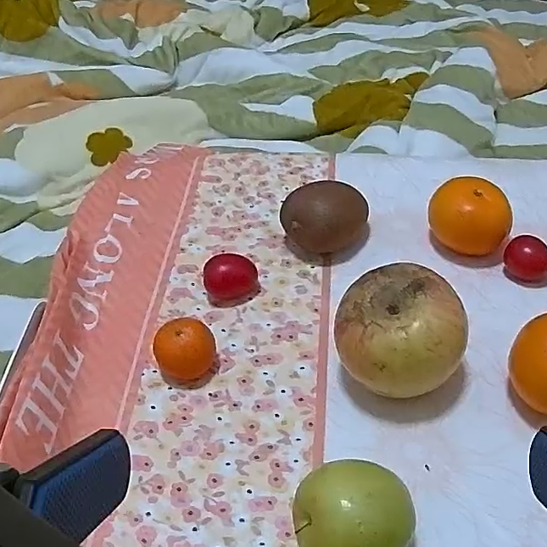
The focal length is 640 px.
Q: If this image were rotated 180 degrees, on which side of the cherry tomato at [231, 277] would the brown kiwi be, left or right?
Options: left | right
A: left
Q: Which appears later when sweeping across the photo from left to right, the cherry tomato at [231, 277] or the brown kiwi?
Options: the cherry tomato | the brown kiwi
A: the brown kiwi
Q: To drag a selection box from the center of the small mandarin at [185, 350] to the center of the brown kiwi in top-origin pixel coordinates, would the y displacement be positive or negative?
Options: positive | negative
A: negative
